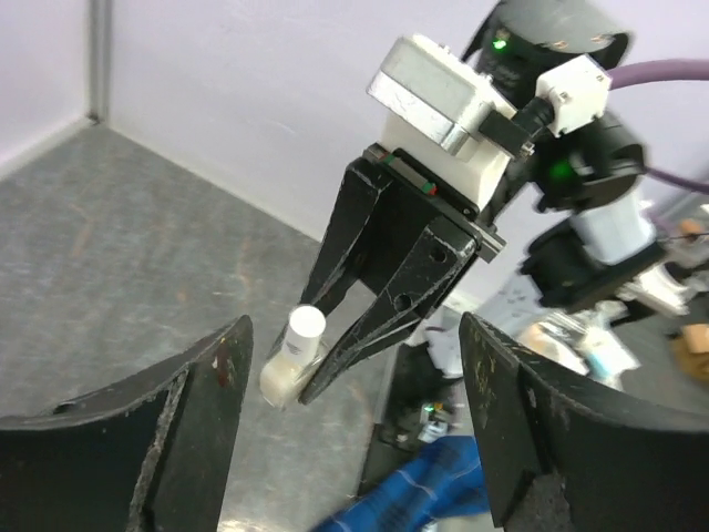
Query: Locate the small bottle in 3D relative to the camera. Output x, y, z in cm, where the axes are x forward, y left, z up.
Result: [20.7, 3.6, -5.1]
